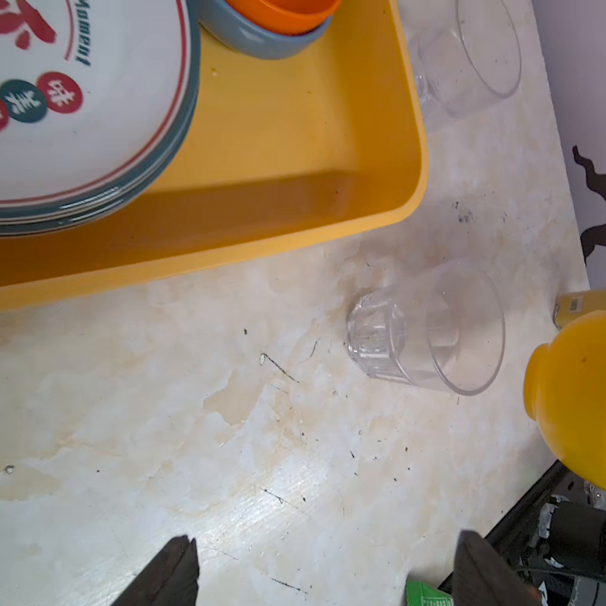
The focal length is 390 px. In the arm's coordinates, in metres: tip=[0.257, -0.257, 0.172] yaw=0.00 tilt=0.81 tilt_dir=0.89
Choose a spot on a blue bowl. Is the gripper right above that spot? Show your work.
Blue bowl: pixel (265, 41)
Spot straight below the gripper: (160, 461)
Gap right in the picture ≈ 0.039 m
Gap up in the picture ≈ 0.237 m
Picture right, in the arm's axes = (cos(yaw), sin(yaw)) = (cos(0.00), sin(0.00)) = (1.000, 0.000)
Picture up, in the arm's axes = (-sin(yaw), cos(yaw)) = (0.000, 1.000)
Move = gap right × picture right + gap up × picture up = 0.039 × (1.000, 0.000) + 0.237 × (0.000, 1.000) = (0.039, 0.237) m
Target = tip + move = (0.257, -0.257) + (0.039, 0.237) = (0.296, -0.020) m
Length of the move = √(0.039² + 0.237²) = 0.240 m
Lined up (within 0.02 m)? 0.240 ≥ 0.02, so no
